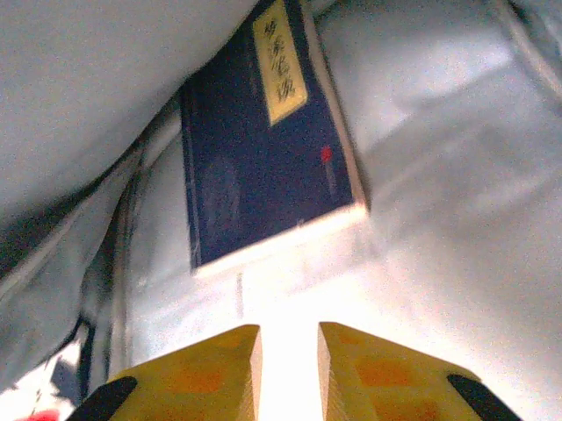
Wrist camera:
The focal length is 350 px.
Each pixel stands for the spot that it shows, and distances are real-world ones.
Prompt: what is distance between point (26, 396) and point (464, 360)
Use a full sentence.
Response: The 3D distance between point (26, 396) and point (464, 360) comes to 40.9 centimeters.

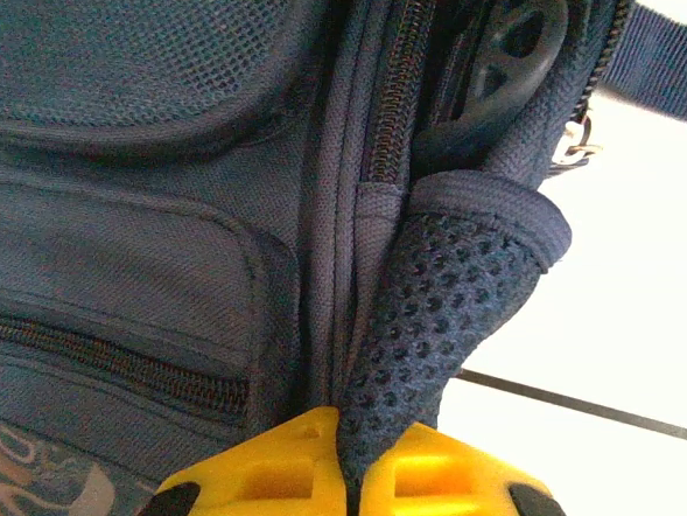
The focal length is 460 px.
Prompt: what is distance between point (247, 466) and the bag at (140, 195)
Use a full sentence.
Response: The 3D distance between point (247, 466) and the bag at (140, 195) comes to 7.6 centimeters.

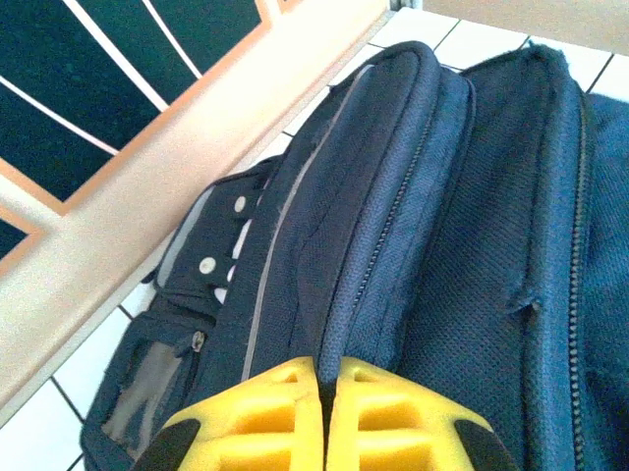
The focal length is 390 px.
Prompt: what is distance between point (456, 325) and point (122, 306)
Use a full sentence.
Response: The 3D distance between point (456, 325) and point (122, 306) comes to 43.8 centimeters.

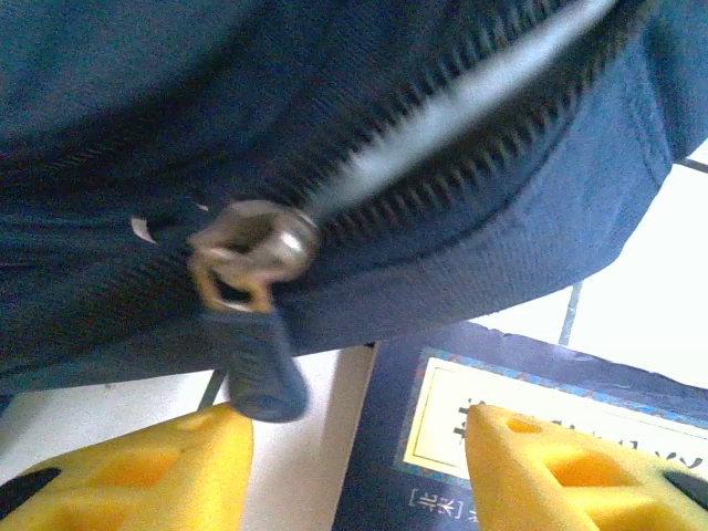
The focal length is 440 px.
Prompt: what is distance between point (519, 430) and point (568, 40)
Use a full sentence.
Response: The 3D distance between point (519, 430) and point (568, 40) comes to 6.4 centimeters.

